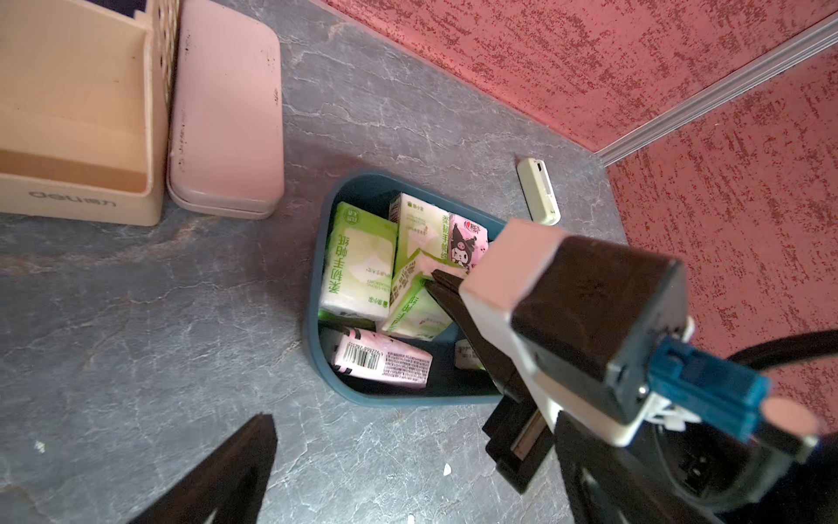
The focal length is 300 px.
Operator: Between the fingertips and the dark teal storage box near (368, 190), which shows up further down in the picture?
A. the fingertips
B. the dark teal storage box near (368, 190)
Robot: A
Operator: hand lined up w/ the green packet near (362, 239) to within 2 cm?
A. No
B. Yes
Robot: A
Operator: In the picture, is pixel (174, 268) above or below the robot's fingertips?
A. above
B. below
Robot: A
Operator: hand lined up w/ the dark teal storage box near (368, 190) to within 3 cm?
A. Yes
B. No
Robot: B
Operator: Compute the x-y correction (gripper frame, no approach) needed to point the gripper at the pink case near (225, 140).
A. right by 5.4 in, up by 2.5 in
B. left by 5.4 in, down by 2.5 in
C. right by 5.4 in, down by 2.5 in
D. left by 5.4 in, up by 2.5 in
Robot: D
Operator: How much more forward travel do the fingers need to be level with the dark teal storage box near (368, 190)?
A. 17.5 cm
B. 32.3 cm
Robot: A
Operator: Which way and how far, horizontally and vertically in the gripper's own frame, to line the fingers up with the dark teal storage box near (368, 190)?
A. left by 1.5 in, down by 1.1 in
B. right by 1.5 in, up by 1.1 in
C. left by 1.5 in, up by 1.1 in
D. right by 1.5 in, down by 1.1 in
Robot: C
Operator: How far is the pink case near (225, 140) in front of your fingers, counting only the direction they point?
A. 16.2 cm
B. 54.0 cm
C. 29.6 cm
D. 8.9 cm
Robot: A
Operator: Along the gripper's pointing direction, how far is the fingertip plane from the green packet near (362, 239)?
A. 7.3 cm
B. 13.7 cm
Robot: B
